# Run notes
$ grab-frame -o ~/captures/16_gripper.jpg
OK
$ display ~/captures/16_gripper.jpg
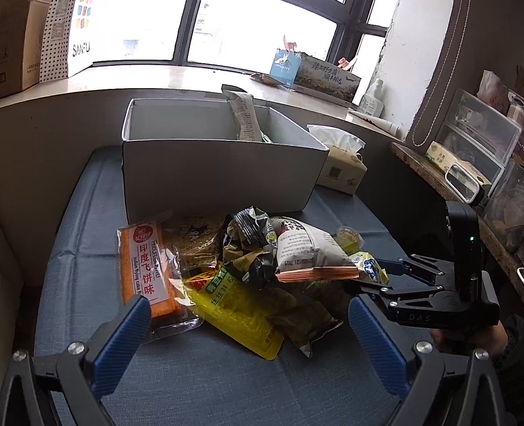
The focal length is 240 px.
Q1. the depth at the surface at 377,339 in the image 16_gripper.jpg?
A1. Approximately 7.7 centimeters.

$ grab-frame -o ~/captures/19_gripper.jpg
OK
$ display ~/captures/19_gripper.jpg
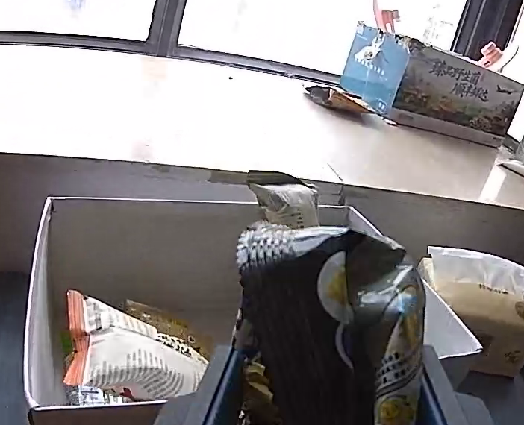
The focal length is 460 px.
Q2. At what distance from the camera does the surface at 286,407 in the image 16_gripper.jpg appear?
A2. 16.6 centimeters from the camera.

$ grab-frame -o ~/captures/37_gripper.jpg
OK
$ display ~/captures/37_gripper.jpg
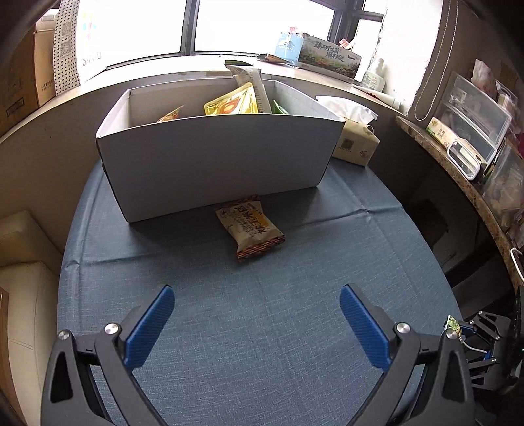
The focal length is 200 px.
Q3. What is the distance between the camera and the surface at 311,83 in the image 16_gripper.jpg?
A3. It's about 80.9 centimeters away.

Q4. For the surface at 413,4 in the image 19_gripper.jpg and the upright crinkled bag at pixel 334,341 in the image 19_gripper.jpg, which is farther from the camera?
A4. The more distant is the surface at 413,4 in the image 19_gripper.jpg.

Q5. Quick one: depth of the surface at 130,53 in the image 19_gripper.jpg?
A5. I'd estimate 85.4 centimeters.

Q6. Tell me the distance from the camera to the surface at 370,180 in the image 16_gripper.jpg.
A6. Maybe 79.7 centimeters.

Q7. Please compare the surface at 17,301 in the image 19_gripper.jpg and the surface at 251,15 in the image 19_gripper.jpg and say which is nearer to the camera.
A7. The surface at 17,301 in the image 19_gripper.jpg, by the look of it.

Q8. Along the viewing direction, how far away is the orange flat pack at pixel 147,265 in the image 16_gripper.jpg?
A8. Maybe 22.2 centimeters.

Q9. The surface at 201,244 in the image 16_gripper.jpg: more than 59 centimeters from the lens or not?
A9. No

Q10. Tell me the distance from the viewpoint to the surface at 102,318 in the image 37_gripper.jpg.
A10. 14.1 centimeters.

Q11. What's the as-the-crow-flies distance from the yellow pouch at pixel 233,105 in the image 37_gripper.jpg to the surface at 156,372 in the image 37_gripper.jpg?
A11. It comes to 34.4 centimeters.

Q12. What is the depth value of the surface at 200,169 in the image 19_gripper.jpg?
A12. That's 43.5 centimeters.

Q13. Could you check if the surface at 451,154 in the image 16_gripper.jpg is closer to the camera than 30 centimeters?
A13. No

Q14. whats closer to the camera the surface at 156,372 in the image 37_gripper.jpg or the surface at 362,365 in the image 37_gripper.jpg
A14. I'd say the surface at 156,372 in the image 37_gripper.jpg.

